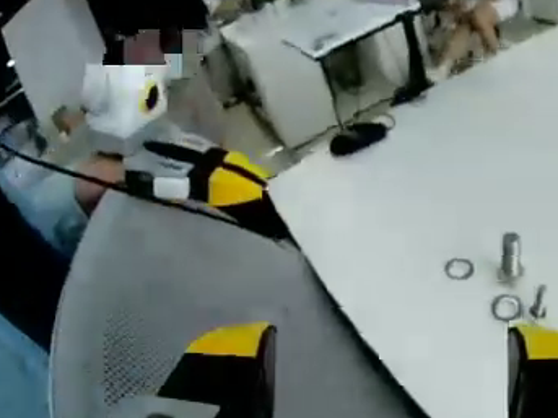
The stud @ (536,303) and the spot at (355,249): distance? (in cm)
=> As the crow flies, the stud @ (536,303) to the spot at (355,249) is 24.3 centimetres.
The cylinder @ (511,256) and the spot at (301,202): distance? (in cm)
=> As the crow flies, the cylinder @ (511,256) to the spot at (301,202) is 35.9 centimetres.
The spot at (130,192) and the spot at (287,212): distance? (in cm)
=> As the crow flies, the spot at (130,192) to the spot at (287,212) is 31.0 centimetres.
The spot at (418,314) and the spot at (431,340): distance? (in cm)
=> As the crow flies, the spot at (418,314) to the spot at (431,340) is 3.6 centimetres.
